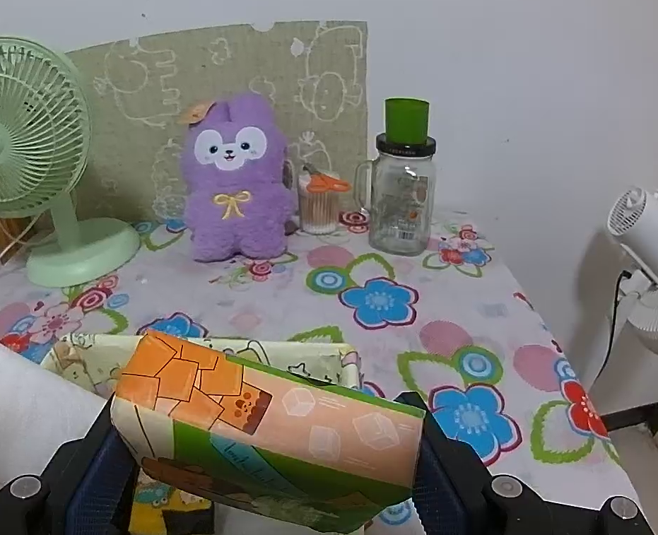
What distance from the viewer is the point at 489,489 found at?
0.077 metres

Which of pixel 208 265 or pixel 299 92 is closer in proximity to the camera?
pixel 208 265

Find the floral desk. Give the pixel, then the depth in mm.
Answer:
(466, 298), 476 mm

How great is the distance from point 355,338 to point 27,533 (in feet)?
1.223

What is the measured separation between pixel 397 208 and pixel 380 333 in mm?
171

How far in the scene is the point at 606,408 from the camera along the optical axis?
3.453 feet

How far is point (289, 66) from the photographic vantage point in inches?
22.21

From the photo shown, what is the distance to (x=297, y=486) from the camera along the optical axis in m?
0.090

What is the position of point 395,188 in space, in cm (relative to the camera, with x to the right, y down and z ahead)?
(8.1, -9.5, 51.7)

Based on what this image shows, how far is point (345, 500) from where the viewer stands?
93mm

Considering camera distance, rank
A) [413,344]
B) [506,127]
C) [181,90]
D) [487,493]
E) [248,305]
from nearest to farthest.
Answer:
[487,493], [413,344], [248,305], [181,90], [506,127]

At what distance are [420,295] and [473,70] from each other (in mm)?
360

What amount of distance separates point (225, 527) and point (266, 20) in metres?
0.585

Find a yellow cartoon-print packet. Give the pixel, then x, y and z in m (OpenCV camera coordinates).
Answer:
[173,517], at (-0.088, 0.149, 0.215)

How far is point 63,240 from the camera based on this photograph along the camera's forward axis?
1.711 ft

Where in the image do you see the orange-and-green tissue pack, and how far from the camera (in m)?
(268, 432), 0.090 m

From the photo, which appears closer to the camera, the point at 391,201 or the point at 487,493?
the point at 487,493

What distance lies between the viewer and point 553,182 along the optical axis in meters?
0.681

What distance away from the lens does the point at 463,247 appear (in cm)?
57.5

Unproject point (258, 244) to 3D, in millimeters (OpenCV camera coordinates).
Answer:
(-87, -28, 535)
